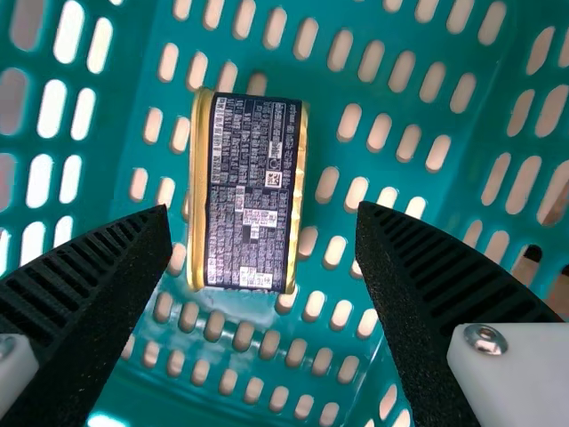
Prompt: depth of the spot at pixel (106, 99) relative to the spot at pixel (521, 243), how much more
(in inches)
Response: About 1.5 inches further away.

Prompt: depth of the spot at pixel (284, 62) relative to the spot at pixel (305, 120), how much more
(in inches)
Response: About 1.6 inches further away.

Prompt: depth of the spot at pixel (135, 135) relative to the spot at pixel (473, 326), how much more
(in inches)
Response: About 5.5 inches further away.

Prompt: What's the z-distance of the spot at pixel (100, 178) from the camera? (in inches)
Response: Somewhere near 8.0 inches.

